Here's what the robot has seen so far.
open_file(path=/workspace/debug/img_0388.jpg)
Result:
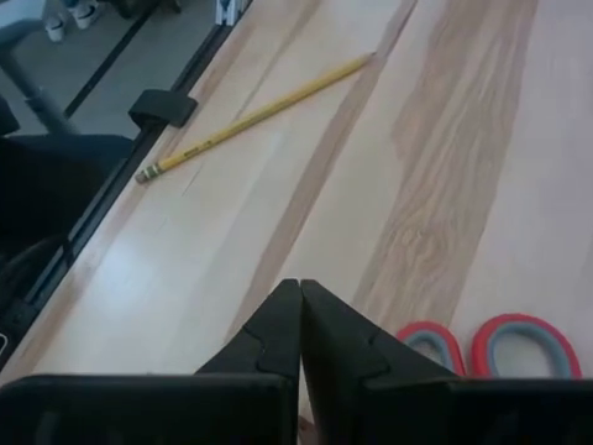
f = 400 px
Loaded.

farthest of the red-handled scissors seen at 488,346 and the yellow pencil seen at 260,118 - the yellow pencil
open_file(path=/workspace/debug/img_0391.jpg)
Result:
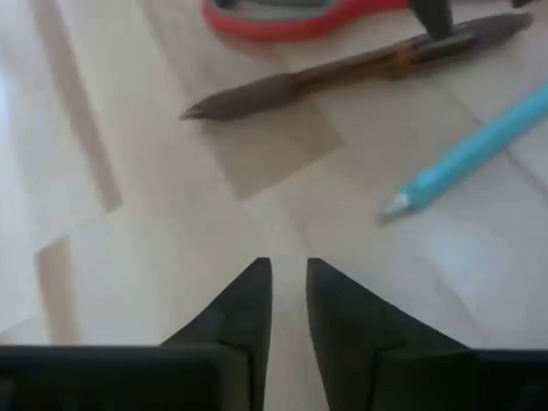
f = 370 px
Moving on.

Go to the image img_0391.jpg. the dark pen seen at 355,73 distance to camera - 6.1 inches
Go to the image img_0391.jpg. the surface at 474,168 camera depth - 5.1 inches
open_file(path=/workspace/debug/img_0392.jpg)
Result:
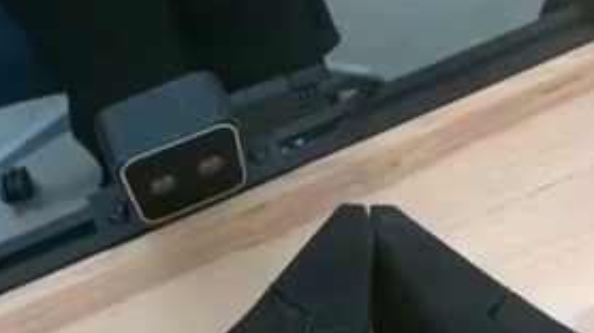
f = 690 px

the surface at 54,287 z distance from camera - 10.5 inches
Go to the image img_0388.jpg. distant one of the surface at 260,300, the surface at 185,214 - the surface at 185,214
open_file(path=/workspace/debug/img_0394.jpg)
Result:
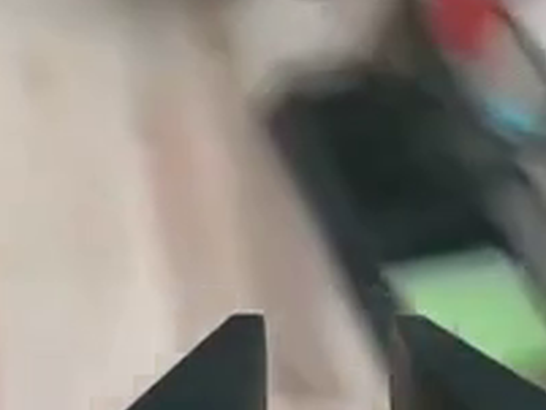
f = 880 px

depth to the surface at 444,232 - 19.1 inches
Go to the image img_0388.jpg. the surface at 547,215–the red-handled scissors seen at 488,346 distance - 3.0 inches
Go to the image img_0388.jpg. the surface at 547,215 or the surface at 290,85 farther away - the surface at 290,85
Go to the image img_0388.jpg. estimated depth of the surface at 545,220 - 8.2 inches
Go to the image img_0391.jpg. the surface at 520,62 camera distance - 5.7 inches
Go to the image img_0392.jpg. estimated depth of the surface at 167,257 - 10.7 inches
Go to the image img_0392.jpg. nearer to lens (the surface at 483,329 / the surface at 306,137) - the surface at 483,329
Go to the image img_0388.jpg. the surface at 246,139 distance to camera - 11.1 inches
